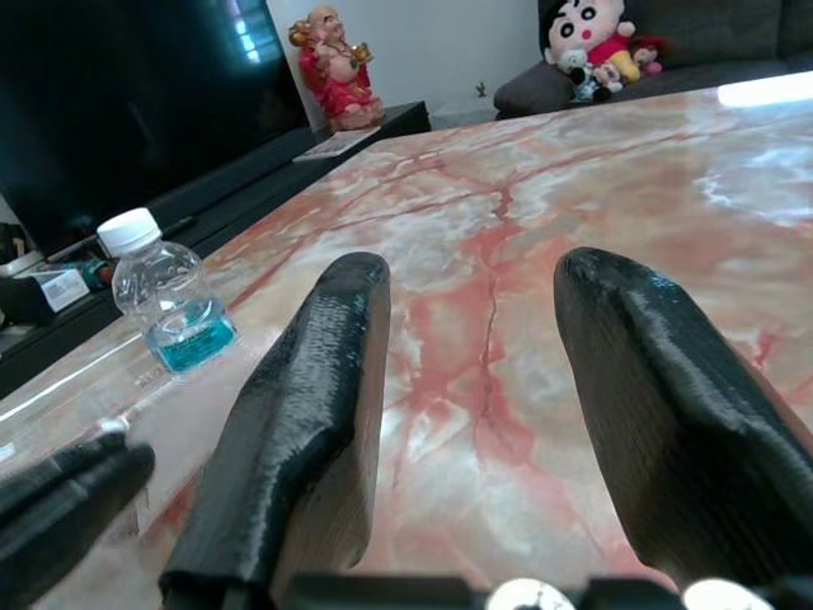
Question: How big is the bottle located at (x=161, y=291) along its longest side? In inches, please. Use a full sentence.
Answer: The maximum extent of the bottle located at (x=161, y=291) is roughly 4 inches.

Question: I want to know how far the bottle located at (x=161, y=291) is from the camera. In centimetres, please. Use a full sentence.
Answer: The bottle located at (x=161, y=291) has a depth from the camera of 31 centimetres.

